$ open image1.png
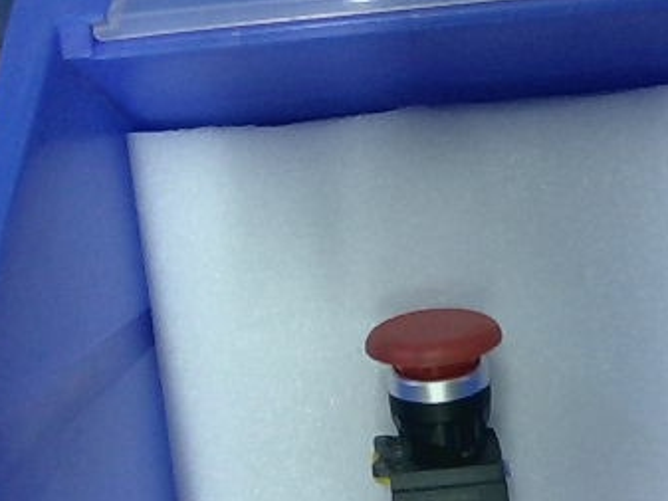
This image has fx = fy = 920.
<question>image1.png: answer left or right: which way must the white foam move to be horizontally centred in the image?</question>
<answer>Left</answer>
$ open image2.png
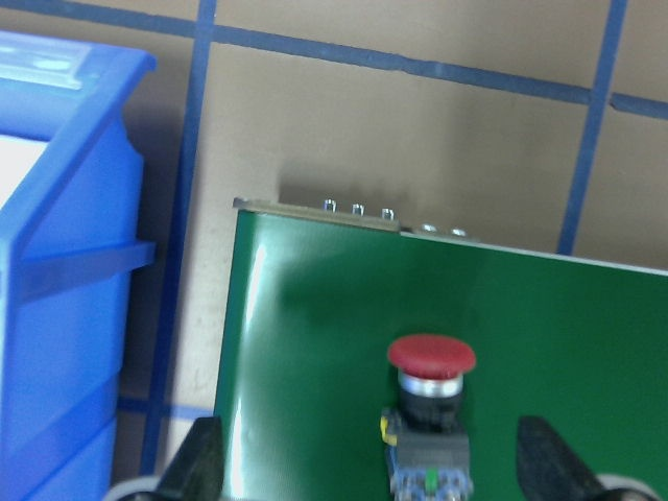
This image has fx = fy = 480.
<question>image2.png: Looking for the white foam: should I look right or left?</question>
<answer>Left</answer>
